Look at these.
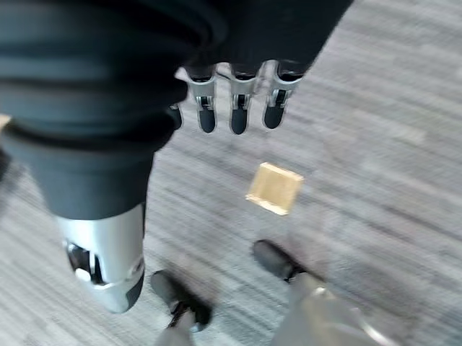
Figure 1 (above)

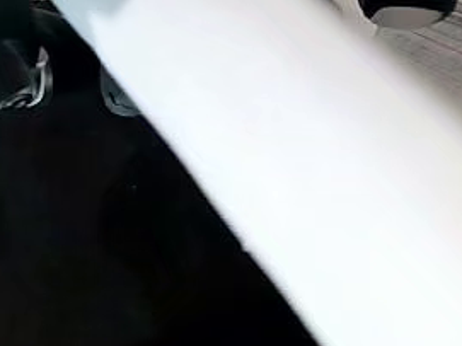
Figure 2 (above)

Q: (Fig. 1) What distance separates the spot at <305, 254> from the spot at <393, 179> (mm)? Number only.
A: 269
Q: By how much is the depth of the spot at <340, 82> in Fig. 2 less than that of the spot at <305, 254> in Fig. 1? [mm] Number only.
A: 493
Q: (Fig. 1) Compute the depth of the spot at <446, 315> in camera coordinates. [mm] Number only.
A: 484
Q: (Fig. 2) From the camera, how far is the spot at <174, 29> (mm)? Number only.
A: 70
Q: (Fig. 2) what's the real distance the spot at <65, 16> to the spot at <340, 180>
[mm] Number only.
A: 49
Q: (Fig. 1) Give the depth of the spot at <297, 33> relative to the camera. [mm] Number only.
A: 74
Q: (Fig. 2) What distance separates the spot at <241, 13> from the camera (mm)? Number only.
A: 67
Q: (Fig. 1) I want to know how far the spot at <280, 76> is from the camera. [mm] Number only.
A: 133
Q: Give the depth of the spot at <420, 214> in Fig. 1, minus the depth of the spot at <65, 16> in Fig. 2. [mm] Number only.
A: 436
